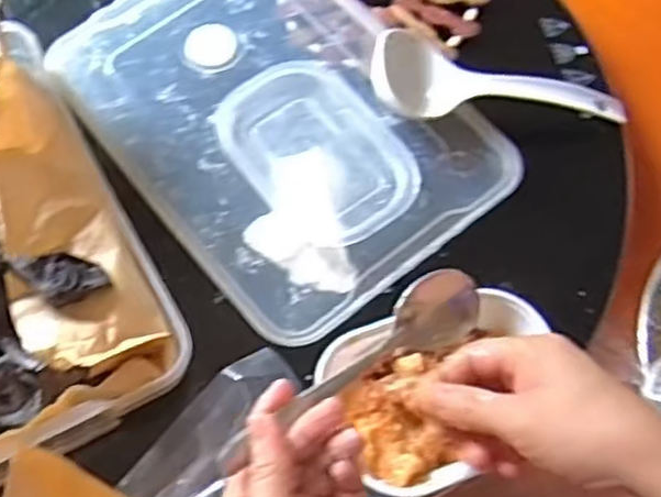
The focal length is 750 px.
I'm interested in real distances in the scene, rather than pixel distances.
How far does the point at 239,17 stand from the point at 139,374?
0.310 m

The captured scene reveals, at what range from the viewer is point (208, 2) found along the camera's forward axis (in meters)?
0.612

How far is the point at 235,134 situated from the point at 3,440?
0.268m

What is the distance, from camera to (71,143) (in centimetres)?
52.4

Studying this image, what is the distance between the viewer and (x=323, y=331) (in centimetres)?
50.6

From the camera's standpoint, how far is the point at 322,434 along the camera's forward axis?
1.223 ft

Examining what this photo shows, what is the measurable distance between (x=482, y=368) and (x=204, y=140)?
0.264 m

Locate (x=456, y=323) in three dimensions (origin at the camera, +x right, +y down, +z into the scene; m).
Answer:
(0.067, 0.041, 0.431)

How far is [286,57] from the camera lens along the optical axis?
601mm

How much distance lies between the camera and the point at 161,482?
449mm

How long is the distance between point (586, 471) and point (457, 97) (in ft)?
0.979

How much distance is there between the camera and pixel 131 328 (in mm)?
479

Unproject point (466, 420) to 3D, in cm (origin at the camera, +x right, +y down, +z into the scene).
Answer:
(6.8, 8.9, 41.0)

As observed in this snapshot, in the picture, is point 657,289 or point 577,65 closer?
point 657,289

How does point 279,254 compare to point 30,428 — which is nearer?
point 30,428

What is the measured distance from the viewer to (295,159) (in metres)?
0.561

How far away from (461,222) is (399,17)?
0.194 metres

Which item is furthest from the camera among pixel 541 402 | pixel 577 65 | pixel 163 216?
pixel 577 65

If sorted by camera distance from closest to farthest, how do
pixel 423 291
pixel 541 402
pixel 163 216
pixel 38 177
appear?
pixel 541 402, pixel 423 291, pixel 38 177, pixel 163 216

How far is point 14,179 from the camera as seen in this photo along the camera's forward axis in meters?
0.466

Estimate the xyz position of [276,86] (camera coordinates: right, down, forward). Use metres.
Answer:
(-0.043, -0.124, 0.578)

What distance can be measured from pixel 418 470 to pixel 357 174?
0.695 feet

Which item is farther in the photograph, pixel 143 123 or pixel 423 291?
pixel 143 123
